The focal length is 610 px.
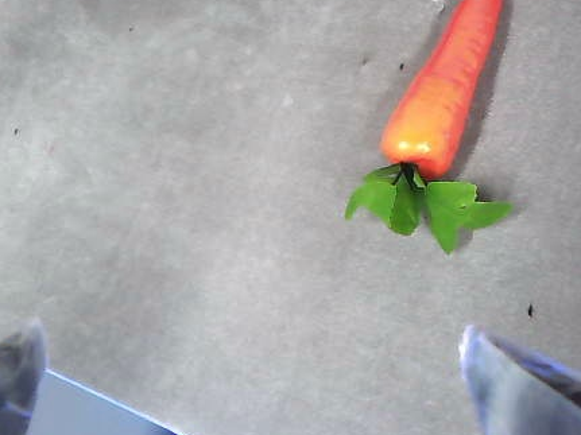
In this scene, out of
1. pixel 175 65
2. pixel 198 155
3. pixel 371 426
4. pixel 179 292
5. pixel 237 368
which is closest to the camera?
pixel 371 426

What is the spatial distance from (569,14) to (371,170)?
14.2 centimetres

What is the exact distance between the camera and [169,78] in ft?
1.432

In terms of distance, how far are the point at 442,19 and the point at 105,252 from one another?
26.5 centimetres

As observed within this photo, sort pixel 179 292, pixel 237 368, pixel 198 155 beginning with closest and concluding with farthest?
pixel 237 368, pixel 179 292, pixel 198 155

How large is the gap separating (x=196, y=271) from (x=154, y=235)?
4.2 cm

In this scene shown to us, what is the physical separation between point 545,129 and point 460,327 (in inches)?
4.70

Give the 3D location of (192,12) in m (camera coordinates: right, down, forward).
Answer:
(-0.073, -0.152, 0.450)

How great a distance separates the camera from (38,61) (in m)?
0.485

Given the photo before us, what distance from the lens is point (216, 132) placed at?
40.9 cm

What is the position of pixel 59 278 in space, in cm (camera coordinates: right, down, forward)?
(-15.9, 4.2, 41.2)

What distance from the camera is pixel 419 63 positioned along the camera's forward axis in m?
0.380

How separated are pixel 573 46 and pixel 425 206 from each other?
12.3 centimetres

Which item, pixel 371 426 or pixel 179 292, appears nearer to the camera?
pixel 371 426

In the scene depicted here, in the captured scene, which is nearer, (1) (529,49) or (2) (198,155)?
(1) (529,49)

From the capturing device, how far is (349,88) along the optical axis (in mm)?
389

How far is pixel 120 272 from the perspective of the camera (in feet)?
1.306

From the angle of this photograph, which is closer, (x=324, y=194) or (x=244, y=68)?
(x=324, y=194)

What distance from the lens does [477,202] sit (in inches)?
12.26

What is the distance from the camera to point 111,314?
39.0cm

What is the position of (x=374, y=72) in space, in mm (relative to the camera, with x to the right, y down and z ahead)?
(52, -92, 388)

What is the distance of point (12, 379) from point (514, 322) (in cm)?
26.7

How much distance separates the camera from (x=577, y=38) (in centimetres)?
35.5
